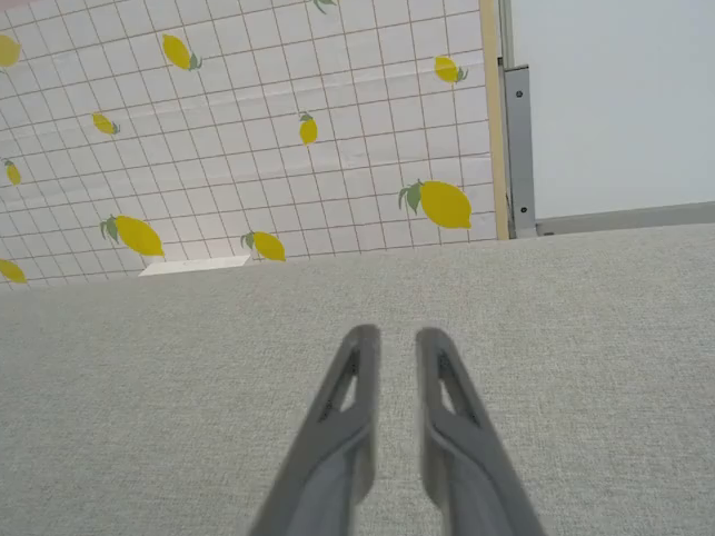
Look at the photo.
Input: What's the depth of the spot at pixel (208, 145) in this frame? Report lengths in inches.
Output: About 34 inches from the camera.
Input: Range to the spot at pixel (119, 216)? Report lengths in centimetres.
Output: It's roughly 96 centimetres from the lens.
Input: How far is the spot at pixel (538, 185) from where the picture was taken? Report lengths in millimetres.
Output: It's roughly 952 millimetres from the lens.
